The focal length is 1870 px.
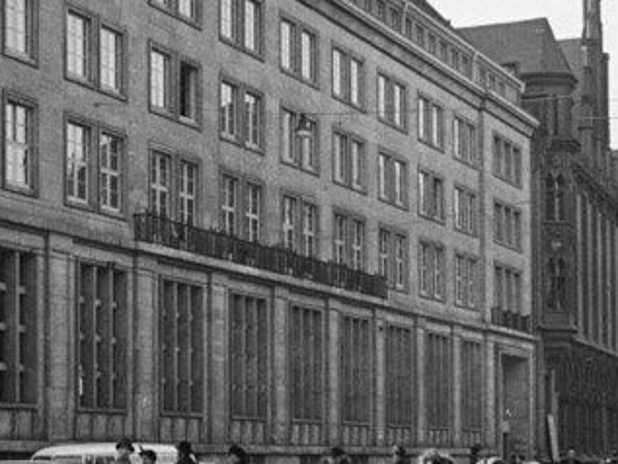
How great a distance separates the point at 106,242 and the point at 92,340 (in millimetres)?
2767

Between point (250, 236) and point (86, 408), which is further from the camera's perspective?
point (250, 236)

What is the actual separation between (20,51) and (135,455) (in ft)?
45.9

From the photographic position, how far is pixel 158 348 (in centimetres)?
5532

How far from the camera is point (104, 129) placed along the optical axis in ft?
173

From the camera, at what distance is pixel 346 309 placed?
7040 centimetres

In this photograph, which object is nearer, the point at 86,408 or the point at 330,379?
the point at 86,408

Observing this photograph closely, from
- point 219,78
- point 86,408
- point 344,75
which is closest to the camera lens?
point 86,408

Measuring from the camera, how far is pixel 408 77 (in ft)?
258

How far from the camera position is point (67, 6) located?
50727 mm

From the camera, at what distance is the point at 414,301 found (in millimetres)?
78170

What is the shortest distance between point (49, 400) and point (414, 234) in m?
32.3

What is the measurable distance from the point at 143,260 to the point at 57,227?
17.5 ft

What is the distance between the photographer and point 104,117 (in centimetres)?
5245

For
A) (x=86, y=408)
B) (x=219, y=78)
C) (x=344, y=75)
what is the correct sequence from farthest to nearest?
(x=344, y=75), (x=219, y=78), (x=86, y=408)

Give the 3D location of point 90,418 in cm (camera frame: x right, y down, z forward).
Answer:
(-594, 507, 5081)

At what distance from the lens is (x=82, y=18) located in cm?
5184

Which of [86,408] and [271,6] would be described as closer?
[86,408]

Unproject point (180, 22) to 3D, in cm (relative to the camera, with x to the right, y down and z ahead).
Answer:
(-400, -653, 5800)

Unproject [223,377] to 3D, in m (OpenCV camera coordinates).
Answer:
(-2.73, 4.61, 59.39)

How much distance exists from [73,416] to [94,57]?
10120 mm

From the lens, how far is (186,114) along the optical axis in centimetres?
5876

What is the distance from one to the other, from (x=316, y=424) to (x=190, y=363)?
414 inches
